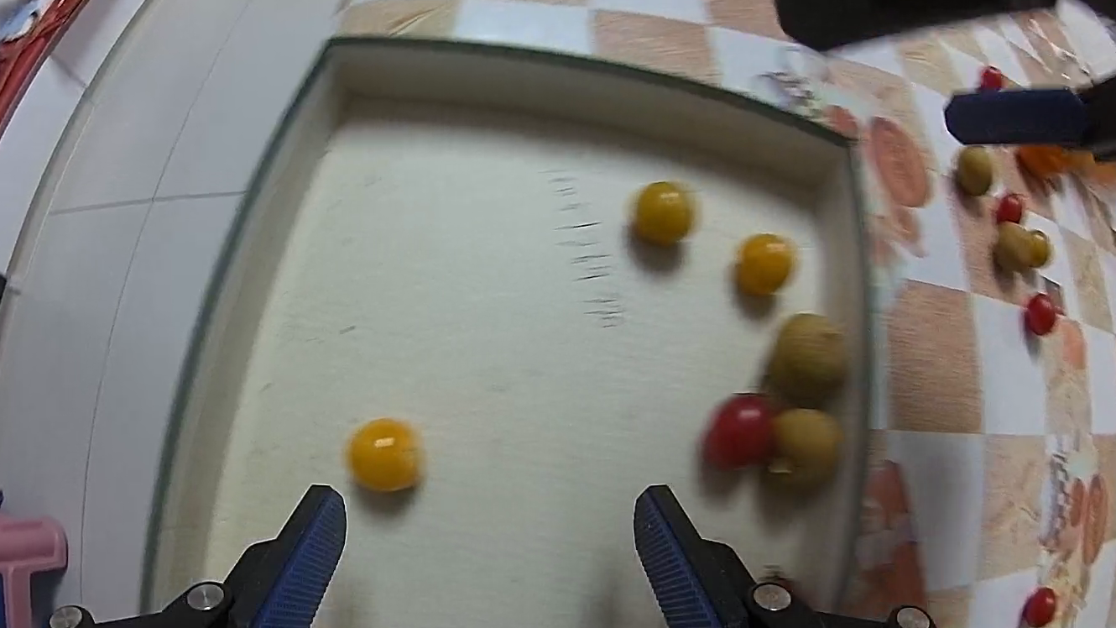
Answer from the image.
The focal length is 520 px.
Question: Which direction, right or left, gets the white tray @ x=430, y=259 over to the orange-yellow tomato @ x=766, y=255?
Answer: right

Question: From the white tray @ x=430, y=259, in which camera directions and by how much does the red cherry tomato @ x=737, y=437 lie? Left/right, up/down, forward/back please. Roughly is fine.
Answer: 94 mm to the right, 58 mm down, 36 mm back

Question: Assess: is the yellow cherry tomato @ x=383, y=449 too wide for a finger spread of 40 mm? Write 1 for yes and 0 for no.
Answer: 0

